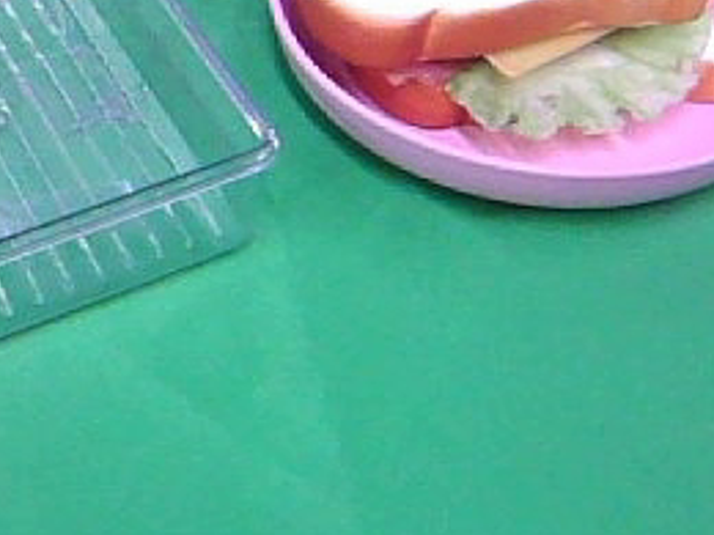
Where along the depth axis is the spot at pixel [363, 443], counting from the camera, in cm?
41.5 cm or so.

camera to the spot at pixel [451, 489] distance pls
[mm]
Close to 408 mm.

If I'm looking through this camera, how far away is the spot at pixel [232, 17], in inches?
That's 21.1 in.

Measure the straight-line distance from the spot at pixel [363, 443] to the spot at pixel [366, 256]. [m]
It comes to 0.075 m.

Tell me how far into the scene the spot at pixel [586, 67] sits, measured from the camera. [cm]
I'd say 49.4 cm.

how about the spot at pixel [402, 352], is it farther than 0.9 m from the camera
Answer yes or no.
no

